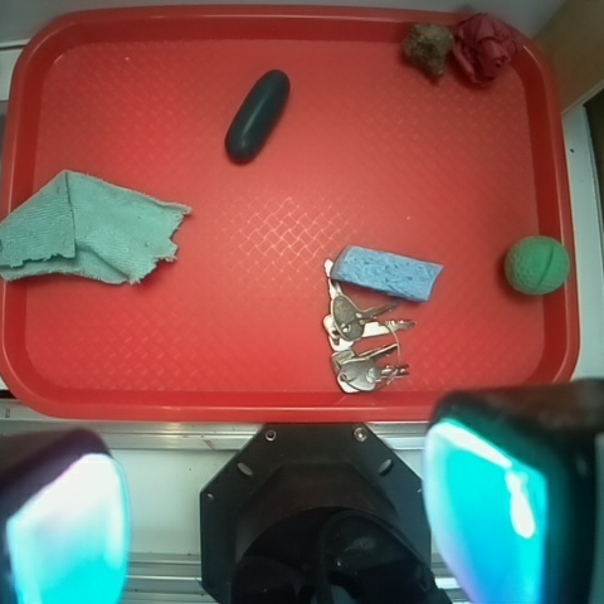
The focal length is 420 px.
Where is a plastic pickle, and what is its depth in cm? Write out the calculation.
Location: (258, 113)
Endpoints: (231, 160), (283, 73)
Span in pixels = √((283 − 231)² + (160 − 73)²) = 101 px
True span ≈ 7.0 cm
Distance from the camera = focal length × true span / span in pixels = 420 × 7.0 / 101 = 29.1 cm
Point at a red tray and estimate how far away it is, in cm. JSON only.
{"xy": [23, 190], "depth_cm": 28.3}
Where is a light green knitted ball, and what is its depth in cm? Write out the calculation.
Location: (536, 263)
Endpoints: (503, 265), (569, 265)
Span in pixels = 569 − 503 = 66 px
True span ≈ 4.0 cm
Distance from the camera = focal length × true span / span in pixels = 420 × 4.0 / 66 = 25.5 cm
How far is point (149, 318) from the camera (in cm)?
28.1
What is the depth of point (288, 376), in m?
0.279
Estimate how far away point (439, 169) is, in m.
0.293
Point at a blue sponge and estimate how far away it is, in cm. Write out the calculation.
Location: (386, 269)
Endpoints: (336, 260), (433, 285)
Span in pixels = √((433 − 336)² + (285 − 260)²) = 100 px
True span ≈ 6.5 cm
Distance from the camera = focal length × true span / span in pixels = 420 × 6.5 / 100 = 27.3 cm
